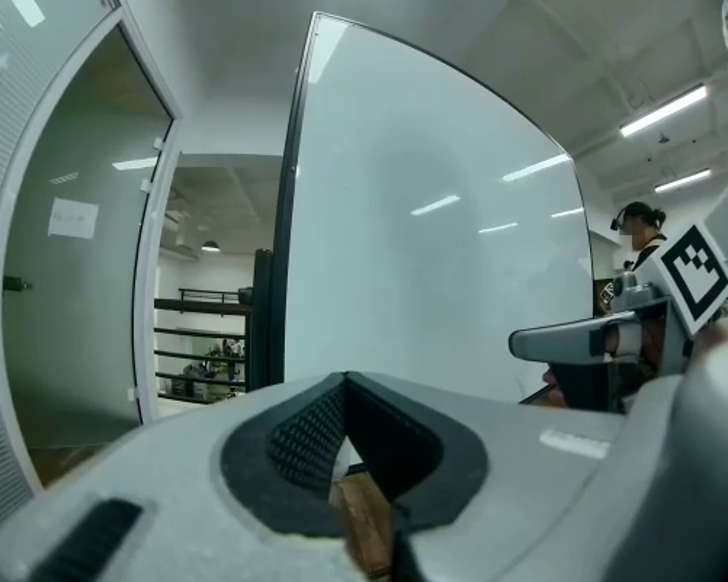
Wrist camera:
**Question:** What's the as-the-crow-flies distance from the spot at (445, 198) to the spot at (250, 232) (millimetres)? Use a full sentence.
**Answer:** The Euclidean distance from the spot at (445, 198) to the spot at (250, 232) measures 4024 mm.

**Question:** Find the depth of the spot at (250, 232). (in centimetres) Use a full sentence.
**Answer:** In this image, the depth of the spot at (250, 232) is roughly 359.2 cm.

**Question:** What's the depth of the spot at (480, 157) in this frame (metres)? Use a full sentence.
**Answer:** The spot at (480, 157) is at a depth of 0.404 m.

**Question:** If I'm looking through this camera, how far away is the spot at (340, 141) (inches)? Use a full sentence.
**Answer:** Relative to the camera, the spot at (340, 141) sits at a depth of 11.0 in.

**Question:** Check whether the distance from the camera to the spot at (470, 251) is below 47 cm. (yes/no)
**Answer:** Yes

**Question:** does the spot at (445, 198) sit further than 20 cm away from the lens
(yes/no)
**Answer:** Yes

